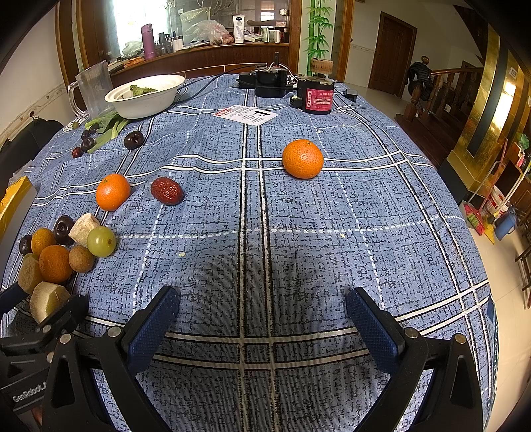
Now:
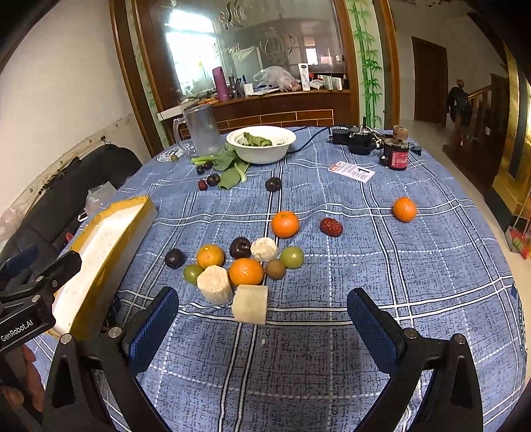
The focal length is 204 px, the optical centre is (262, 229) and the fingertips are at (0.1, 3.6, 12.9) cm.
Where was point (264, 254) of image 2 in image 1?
[77, 238]
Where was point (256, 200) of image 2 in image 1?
[110, 163]
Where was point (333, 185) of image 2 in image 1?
[202, 131]
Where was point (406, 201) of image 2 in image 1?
[302, 144]
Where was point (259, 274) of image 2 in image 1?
[57, 266]
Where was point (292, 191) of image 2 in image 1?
[153, 146]
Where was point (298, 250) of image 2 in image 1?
[105, 231]
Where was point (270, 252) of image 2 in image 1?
[85, 234]
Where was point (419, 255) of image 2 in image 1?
[316, 238]
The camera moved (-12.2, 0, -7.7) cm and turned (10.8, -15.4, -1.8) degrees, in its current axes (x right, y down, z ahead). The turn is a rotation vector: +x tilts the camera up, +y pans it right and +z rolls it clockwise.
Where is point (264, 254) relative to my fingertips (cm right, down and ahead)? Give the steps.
Same point in image 1: (77, 238)
Lens distortion: too large to triangulate
Depth by eye ≈ 23.2 cm
Right of the camera = (x - centre x) × depth / focal length = (264 - 262) × 23.2 / 204 = 0.2 cm
Down from the camera = (y - centre y) × depth / focal length = (254 - 229) × 23.2 / 204 = 2.8 cm
From the fingertips = (right, down, depth) - fingertips = (0.2, 2.8, 23.2) - (0.1, 3.6, 12.9) = (0.1, -0.8, 10.3) cm
If I closed now, would that point be between the fingertips? no
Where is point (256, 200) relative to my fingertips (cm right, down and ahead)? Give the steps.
Same point in image 1: (110, 163)
Lens distortion: too large to triangulate
Depth by eye ≈ 33.4 cm
Right of the camera = (x - centre x) × depth / focal length = (256 - 262) × 33.4 / 204 = -1.0 cm
Down from the camera = (y - centre y) × depth / focal length = (200 - 229) × 33.4 / 204 = -4.7 cm
From the fingertips = (right, down, depth) - fingertips = (-1.0, -4.7, 33.4) - (0.1, 3.6, 12.9) = (-1.1, -8.3, 20.5) cm
If I closed now, would that point be between the fingertips? no
